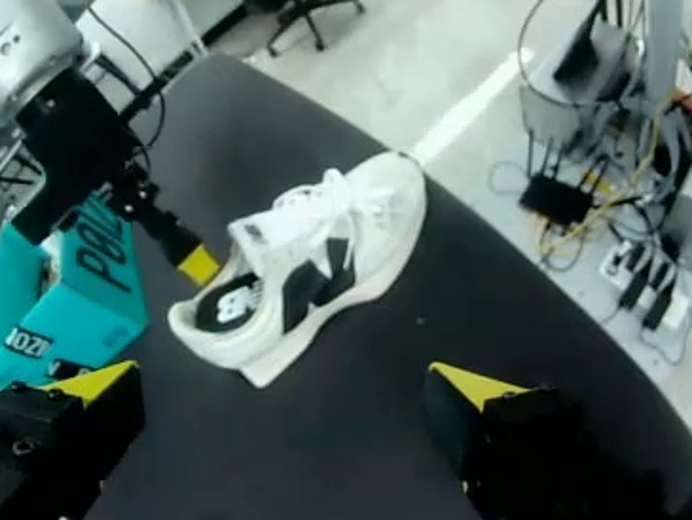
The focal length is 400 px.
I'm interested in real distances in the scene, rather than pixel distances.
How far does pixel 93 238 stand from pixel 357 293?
41.6 centimetres

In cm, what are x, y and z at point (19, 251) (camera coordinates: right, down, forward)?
(-71.5, 0.1, 67.3)

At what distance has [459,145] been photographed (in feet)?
4.529

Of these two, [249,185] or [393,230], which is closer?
[393,230]

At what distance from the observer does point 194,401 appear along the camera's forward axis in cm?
43.3

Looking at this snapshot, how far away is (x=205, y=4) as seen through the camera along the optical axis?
2.567m

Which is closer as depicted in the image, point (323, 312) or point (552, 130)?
point (323, 312)

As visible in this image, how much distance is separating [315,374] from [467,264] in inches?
7.21

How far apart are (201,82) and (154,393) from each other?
70.8 cm

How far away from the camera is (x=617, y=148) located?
0.972m

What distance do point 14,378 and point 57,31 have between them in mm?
536

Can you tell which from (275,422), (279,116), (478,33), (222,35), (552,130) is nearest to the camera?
(275,422)

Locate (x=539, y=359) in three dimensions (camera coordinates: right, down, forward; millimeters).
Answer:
(168, 88, 310)

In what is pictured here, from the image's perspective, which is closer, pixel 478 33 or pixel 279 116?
pixel 279 116

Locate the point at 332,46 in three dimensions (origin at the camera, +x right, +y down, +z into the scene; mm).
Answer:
(-46, -1213, 2065)

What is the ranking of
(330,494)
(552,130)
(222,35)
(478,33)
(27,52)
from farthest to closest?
(222,35), (478,33), (552,130), (330,494), (27,52)

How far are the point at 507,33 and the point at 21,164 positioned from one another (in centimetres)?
357.6

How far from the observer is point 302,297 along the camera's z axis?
366 millimetres

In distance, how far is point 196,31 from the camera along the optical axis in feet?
8.767

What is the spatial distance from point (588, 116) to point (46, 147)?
1115 millimetres

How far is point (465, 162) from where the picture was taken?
1341 mm

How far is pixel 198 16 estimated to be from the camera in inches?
102.33

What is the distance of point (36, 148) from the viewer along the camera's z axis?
19.5 centimetres
